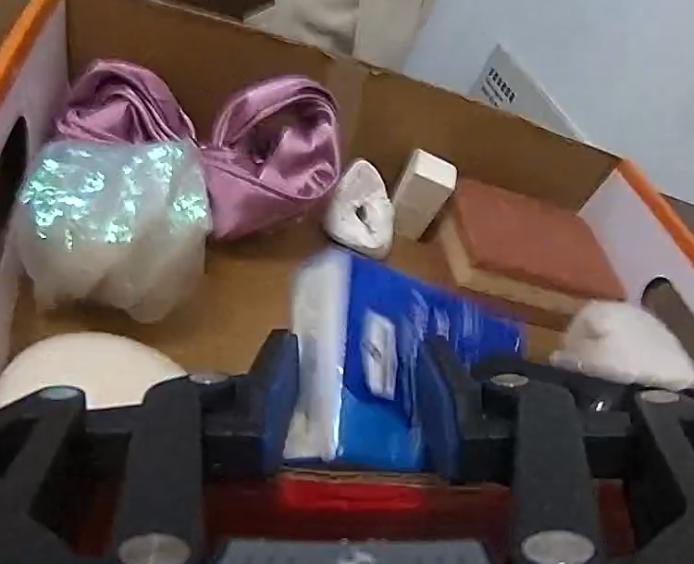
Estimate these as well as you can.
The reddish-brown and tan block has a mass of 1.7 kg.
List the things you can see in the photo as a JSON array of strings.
["black gripper fingers", "cardboard box", "blue and white packet", "shiny pinkish-purple fabric", "iridescent white bundle", "white ring-shaped object", "small white block", "reddish-brown and tan block", "round off-white object", "crumpled white object"]
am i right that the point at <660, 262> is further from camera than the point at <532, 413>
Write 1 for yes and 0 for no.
1
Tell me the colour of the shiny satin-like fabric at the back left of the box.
The shiny fabric is pinkish-purple.
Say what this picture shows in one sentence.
A black two-fingered gripper is at a blue and white packet in a cardboard box that also holds shiny fabric, an iridescent white bundle, blocks and other small items.
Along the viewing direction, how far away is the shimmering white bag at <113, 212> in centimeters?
approximately 19.2 centimetres
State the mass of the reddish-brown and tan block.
The reddish-brown and tan block has a mass of 1.7 kg.
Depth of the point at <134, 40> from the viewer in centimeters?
approximately 27.3 centimetres
